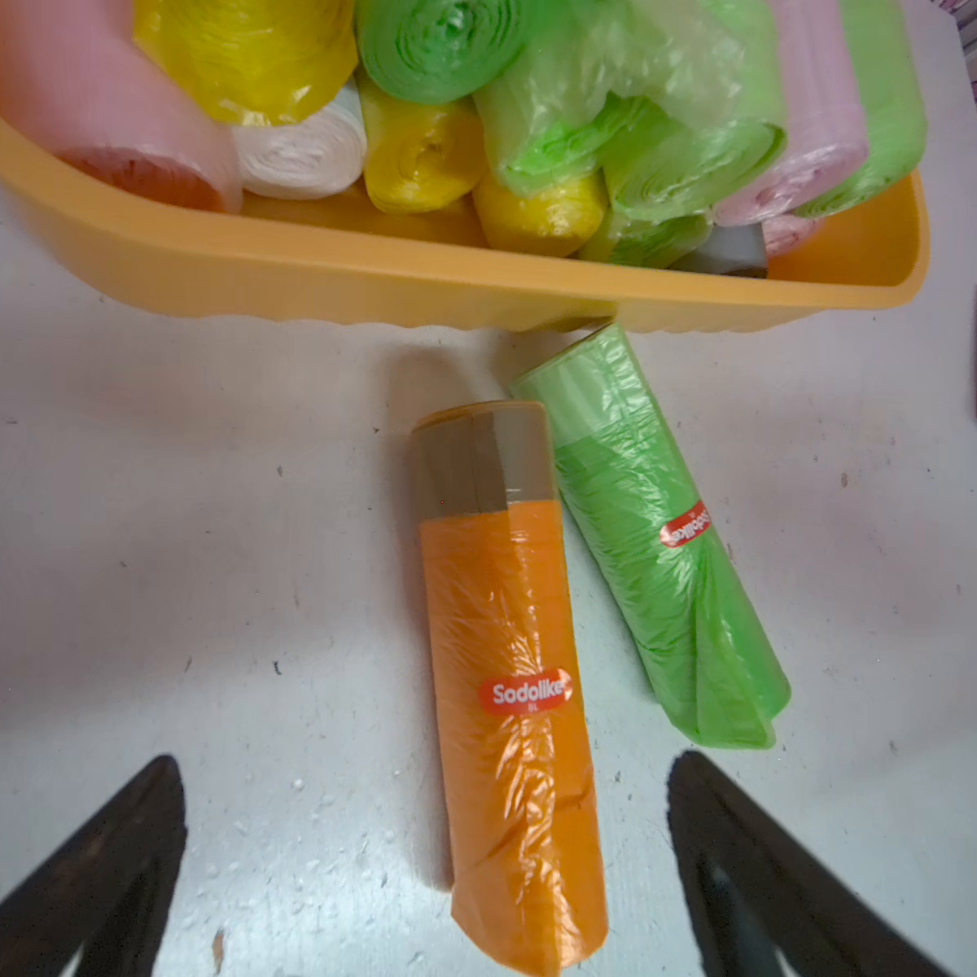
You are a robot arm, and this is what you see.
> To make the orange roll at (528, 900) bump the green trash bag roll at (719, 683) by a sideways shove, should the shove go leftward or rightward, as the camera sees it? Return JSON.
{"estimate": "rightward"}
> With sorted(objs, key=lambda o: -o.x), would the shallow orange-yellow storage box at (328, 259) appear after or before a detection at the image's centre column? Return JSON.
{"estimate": "after"}
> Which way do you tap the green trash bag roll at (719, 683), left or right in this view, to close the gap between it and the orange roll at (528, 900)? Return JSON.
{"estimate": "left"}
